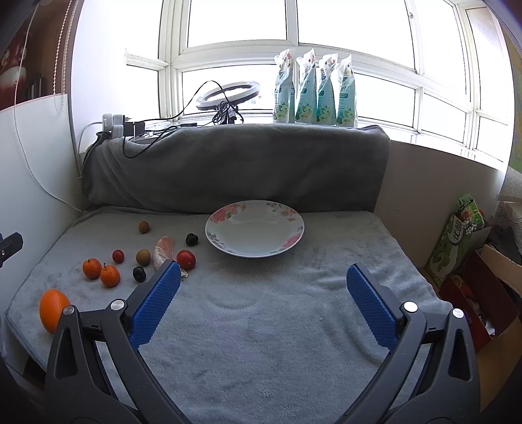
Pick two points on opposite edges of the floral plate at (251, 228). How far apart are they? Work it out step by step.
Real size ≈ 17.4 cm
Edge pixels: (205, 228), (303, 228)
Size in pixels = 303 - 205 = 98 px
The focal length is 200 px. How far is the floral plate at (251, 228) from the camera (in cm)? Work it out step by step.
Depth = focal length × real size / size in pixels = 200 × 17.4 / 98 = 35.5 cm
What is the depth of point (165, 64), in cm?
84.1
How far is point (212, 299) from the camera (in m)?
0.248
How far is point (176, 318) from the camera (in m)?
0.214
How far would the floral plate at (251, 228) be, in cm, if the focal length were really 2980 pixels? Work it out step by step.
Depth = focal length × real size / size in pixels = 2980 × 17.4 / 98 = 529.1 cm
